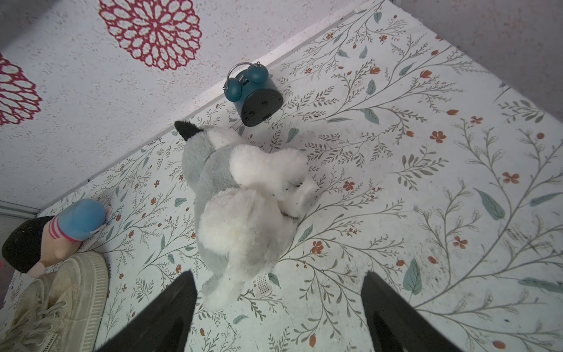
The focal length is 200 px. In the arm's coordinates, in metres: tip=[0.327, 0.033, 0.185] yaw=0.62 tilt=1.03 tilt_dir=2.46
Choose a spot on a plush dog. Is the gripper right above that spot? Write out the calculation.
Plush dog: pixel (274, 191)
Spot straight below the gripper: (338, 288)
Offset right in the image: about -0.037 m
Offset up in the image: about 0.082 m
Image right, in the arm's axes = (cos(yaw), sin(yaw)) = (cos(0.62), sin(0.62)) = (0.814, 0.581)
Image up, in the arm's axes = (-sin(yaw), cos(yaw)) = (-0.581, 0.814)
Move = offset right * image right + offset up * image up = -0.037 * (0.814, 0.581) + 0.082 * (-0.581, 0.814) = (-0.078, 0.045) m
Target = tip + move = (0.327, 0.033) + (-0.078, 0.045) = (0.249, 0.078) m
Length of the move = sqrt((-0.078)^2 + 0.045^2) = 0.090 m
Lined up (within 0.02 m)? 0.090 >= 0.02, so no
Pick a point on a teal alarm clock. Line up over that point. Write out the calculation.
Teal alarm clock: pixel (251, 91)
Spot straight below the gripper: (338, 288)
Offset right in the image: about -0.091 m
Offset up in the image: about 0.267 m
Image right, in the arm's axes = (cos(yaw), sin(yaw)) = (cos(0.62), sin(0.62)) = (0.814, 0.581)
Image up, in the arm's axes = (-sin(yaw), cos(yaw)) = (-0.581, 0.814)
Move = offset right * image right + offset up * image up = -0.091 * (0.814, 0.581) + 0.267 * (-0.581, 0.814) = (-0.229, 0.164) m
Target = tip + move = (0.327, 0.033) + (-0.229, 0.164) = (0.098, 0.197) m
Length of the move = sqrt((-0.229)^2 + 0.164^2) = 0.282 m
Lined up to begin with (within 0.02 m)? 0.282 >= 0.02, so no
